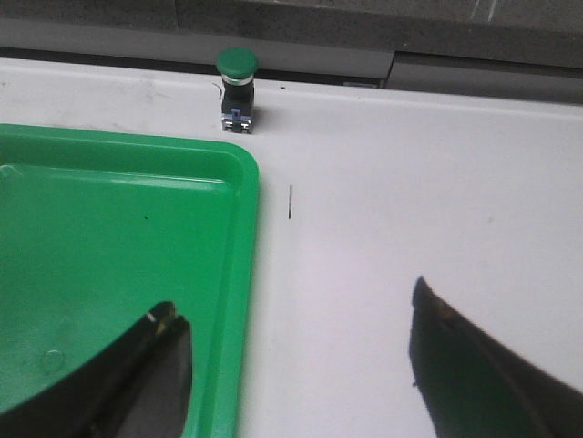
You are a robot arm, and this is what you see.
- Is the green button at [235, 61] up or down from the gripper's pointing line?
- Up
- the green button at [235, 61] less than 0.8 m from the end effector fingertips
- Yes
